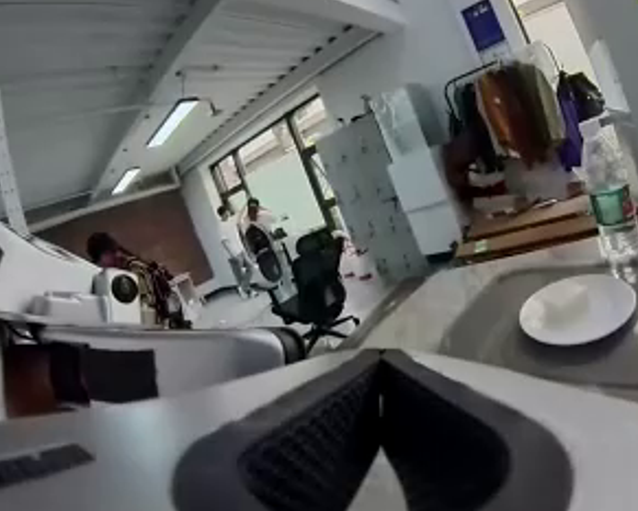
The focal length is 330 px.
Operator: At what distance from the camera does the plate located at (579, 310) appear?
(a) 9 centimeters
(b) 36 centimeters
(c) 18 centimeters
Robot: (b) 36 centimeters
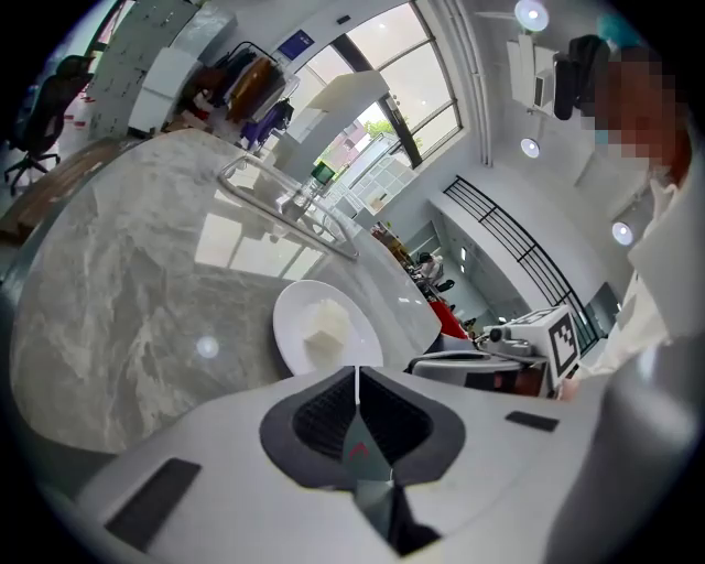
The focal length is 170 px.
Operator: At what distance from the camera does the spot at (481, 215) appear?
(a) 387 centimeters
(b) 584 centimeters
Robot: (a) 387 centimeters
